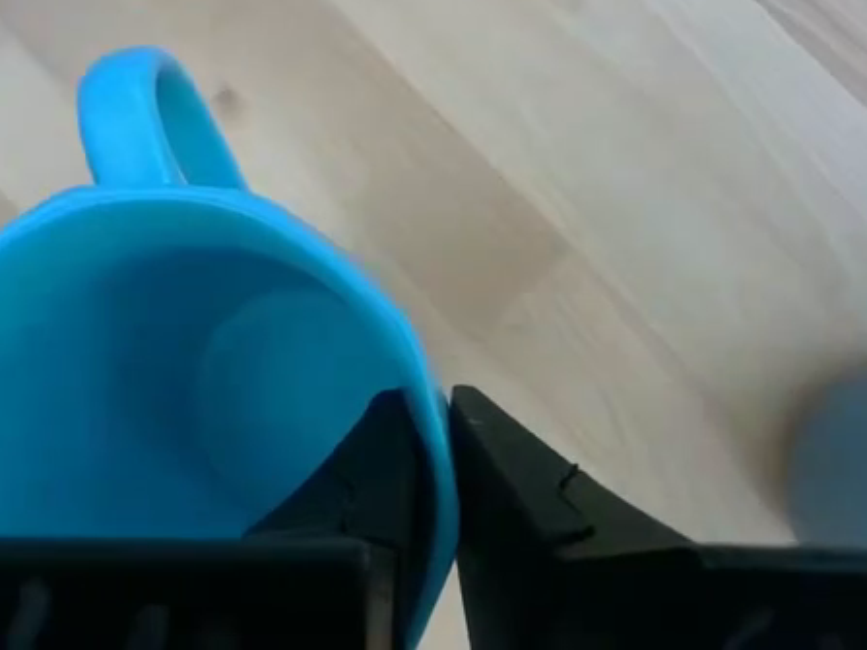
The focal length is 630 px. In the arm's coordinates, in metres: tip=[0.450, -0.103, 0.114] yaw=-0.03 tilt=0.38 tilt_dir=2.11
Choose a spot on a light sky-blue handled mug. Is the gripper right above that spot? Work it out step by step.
Light sky-blue handled mug: pixel (156, 348)
Going straight down, the gripper lands at: (470, 351)
Offset right in the picture ≈ -0.062 m
Offset up in the picture ≈ 0.009 m
Picture right, in the arm's axes = (cos(yaw), sin(yaw)) = (cos(-0.03), sin(-0.03)) = (1.000, -0.030)
Picture up, in the arm's axes = (-sin(yaw), cos(yaw)) = (0.030, 1.000)
Move = offset right × picture right + offset up × picture up = -0.062 × (1.000, -0.030) + 0.009 × (0.030, 1.000) = (-0.062, 0.011) m
New position = tip + move = (0.450, -0.103) + (-0.062, 0.011) = (0.388, -0.092) m
Distance to move = √((-0.062)² + 0.011²) = 0.063 m
Lined up (within 0.02 m)? 0.063 ≥ 0.02, so no
